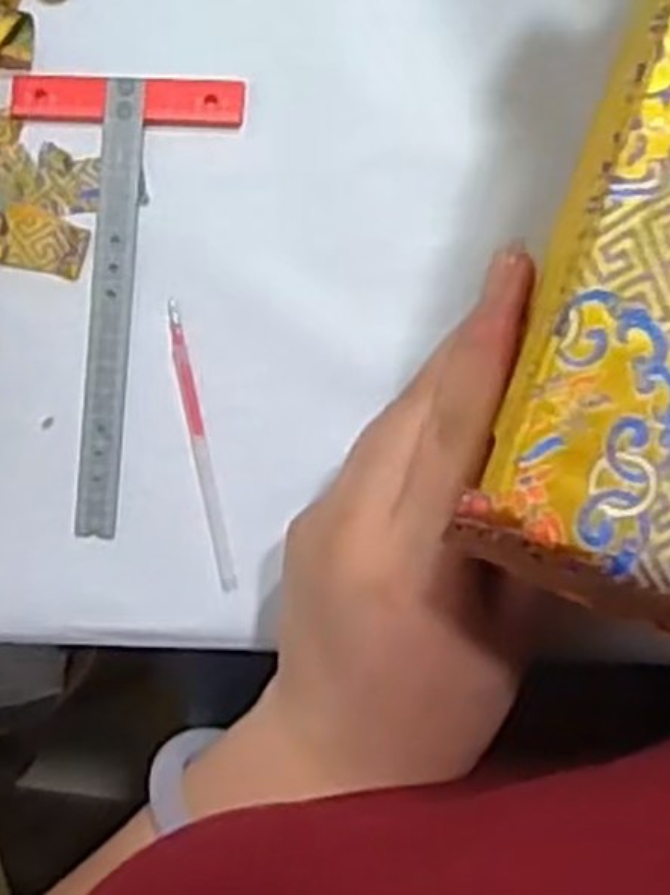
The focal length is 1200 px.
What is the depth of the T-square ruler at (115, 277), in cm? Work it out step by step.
Edges: (123, 78), (109, 539)
Real size ≈ 17.1 cm
Size in pixels = √((123 - 109)² + (539 - 78)²) = 461 px
Depth = focal length × real size / size in pixels = 1200 × 17.1 / 461 = 44.5 cm
